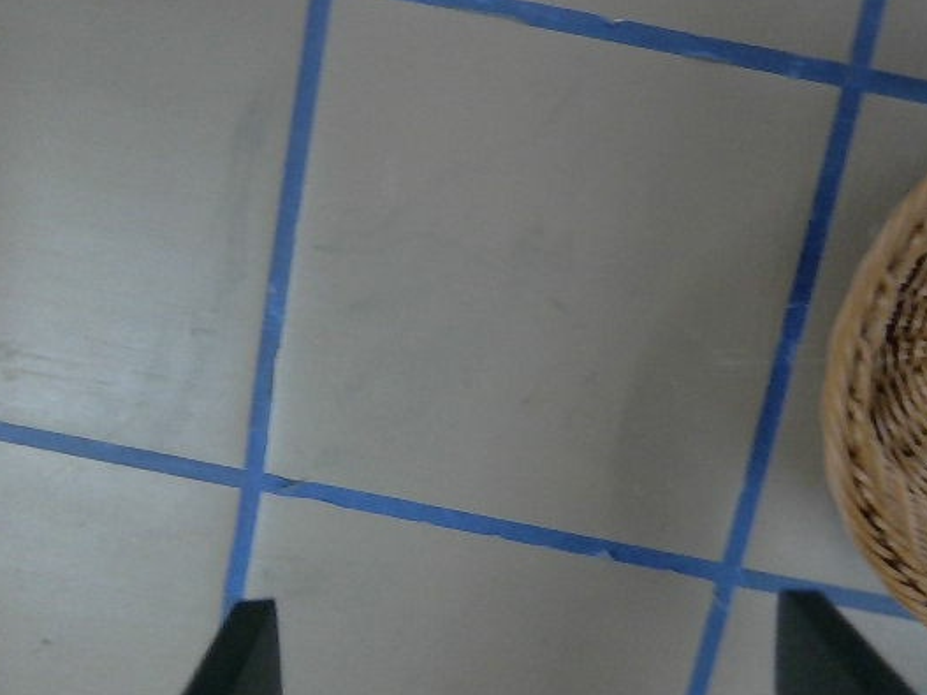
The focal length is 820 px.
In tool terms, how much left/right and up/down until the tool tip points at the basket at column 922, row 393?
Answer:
Right: 194 millimetres; up: 1 millimetre.
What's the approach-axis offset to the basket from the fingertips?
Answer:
208 millimetres.
